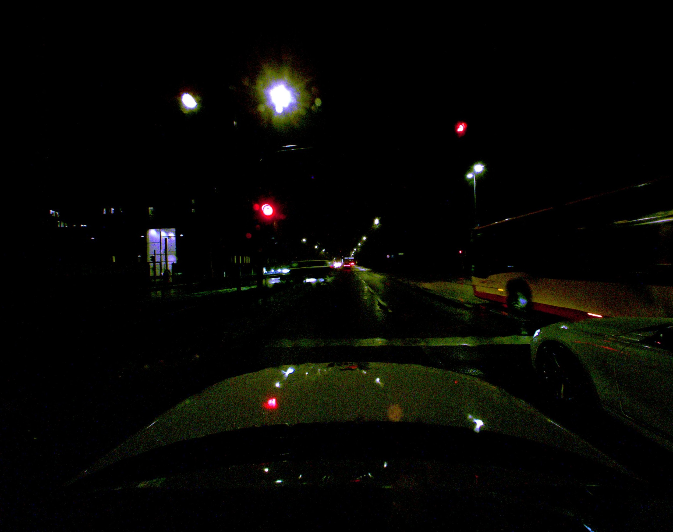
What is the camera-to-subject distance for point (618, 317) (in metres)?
2.65

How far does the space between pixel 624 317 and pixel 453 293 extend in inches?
410

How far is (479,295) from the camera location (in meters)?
9.20

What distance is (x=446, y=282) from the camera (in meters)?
18.2

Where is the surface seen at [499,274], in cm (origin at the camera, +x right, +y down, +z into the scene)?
(514, 24, 799)

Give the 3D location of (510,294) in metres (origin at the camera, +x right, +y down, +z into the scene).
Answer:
(5.17, 0.82, 7.51)

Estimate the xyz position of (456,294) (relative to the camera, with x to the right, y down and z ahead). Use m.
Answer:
(5.69, 1.30, 12.07)

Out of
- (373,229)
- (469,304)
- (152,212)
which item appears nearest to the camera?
(469,304)

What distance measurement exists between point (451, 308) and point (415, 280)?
12.6 metres

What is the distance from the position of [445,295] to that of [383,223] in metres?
46.0

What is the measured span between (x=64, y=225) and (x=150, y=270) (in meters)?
36.5

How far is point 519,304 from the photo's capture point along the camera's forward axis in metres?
7.07

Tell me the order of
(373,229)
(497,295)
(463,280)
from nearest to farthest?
(497,295) → (463,280) → (373,229)

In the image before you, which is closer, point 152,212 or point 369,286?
point 369,286

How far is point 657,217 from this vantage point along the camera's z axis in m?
4.61

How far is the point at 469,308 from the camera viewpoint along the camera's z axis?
853 centimetres

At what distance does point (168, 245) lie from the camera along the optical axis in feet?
96.2

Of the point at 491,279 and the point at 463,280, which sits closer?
the point at 491,279

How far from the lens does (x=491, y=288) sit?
8.47 metres

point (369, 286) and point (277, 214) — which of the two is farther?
point (369, 286)

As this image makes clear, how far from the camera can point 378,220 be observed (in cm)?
5280

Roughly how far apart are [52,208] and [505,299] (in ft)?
32.0

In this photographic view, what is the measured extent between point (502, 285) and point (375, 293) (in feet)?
21.1
